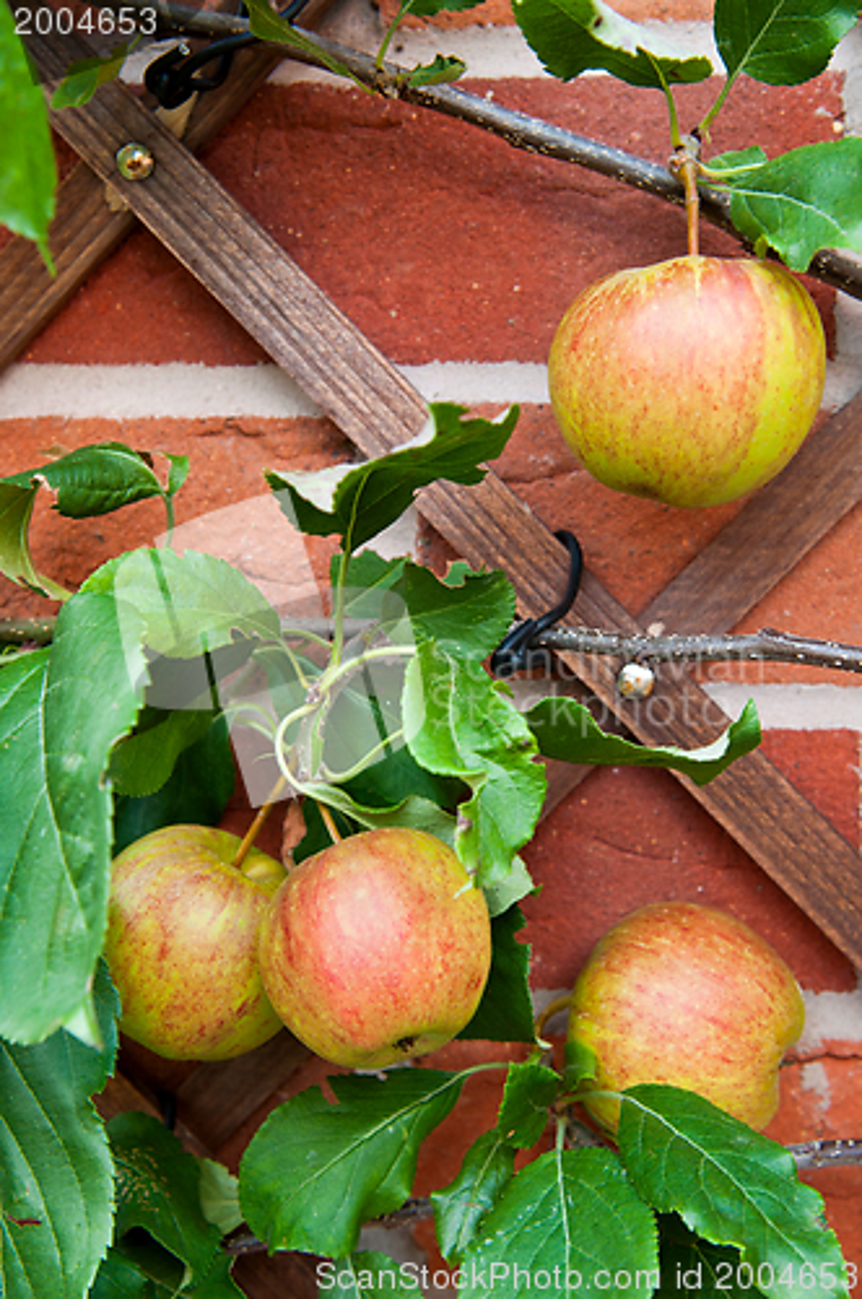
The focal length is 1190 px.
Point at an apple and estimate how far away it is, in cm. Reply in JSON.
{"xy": [689, 378], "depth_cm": 28.3}
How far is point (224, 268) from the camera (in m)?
0.335
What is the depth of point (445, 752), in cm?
23.1
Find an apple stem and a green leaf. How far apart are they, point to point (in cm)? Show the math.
Apple stem: at (691, 185), depth ≈ 30.3 cm
Green leaf: at (390, 476), depth ≈ 25.0 cm
Difference in the image plane ≈ 11.1 cm
Depth difference = 30.3 - 25.0 = 5.3 cm
Straight-line distance = √(difference in the image plane² + depth difference²) = √(11.1² + 5.3²) = 12.3 cm
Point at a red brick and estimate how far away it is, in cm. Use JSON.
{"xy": [427, 216], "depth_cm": 34.7}
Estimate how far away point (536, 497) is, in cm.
35.0
